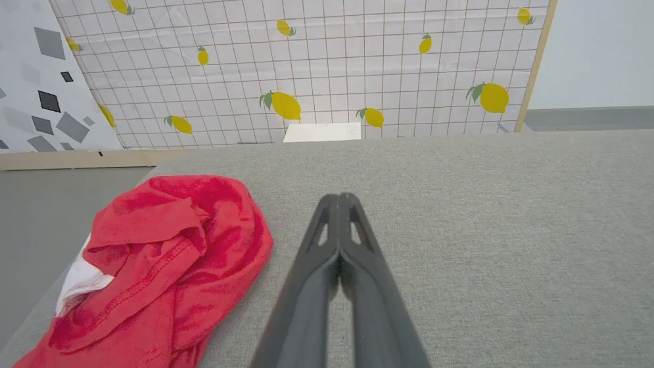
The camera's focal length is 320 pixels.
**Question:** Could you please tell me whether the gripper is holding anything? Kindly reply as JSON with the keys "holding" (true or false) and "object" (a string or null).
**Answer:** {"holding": false, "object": null}

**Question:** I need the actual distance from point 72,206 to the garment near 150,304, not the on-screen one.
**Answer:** It's about 1055 mm.

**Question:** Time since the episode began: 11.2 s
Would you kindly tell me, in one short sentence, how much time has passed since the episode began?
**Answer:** 11.2 s have passed since the episode began.

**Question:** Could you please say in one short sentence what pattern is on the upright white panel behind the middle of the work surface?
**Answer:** It has a grid of thin lines with yellow lemons and green leaves.

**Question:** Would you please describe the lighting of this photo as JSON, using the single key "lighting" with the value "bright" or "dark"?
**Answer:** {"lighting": "bright"}

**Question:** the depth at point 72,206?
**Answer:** Somewhere near 1003 mm.

